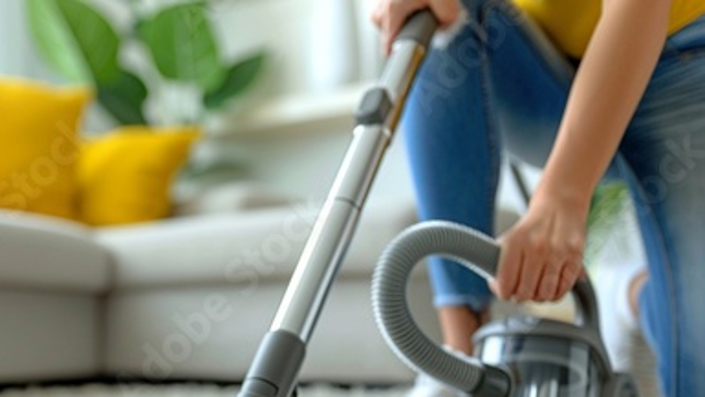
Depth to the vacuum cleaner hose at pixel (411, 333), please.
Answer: 184.4 centimetres
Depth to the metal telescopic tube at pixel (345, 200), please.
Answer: 184.5 centimetres
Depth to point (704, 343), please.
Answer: 209.8 centimetres
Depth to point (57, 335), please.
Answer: 309.9 centimetres
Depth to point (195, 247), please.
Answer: 304.9 centimetres
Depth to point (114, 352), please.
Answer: 325.5 centimetres
